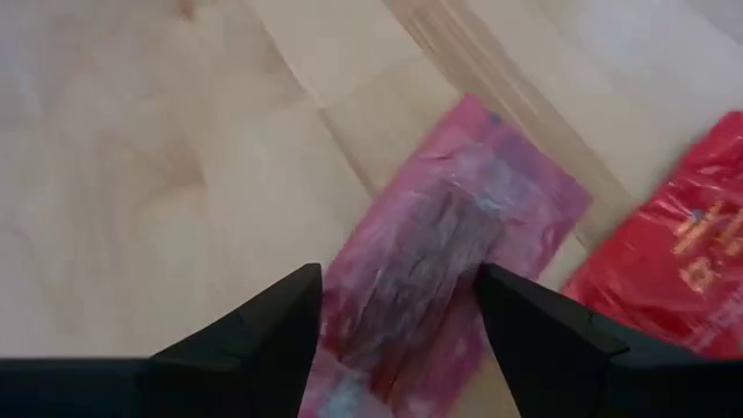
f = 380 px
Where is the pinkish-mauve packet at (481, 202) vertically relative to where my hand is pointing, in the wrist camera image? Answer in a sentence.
That's 18mm up, gripper frame.
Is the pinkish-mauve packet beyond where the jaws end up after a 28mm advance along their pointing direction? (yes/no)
No
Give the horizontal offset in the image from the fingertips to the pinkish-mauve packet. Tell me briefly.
From here, 23mm right.
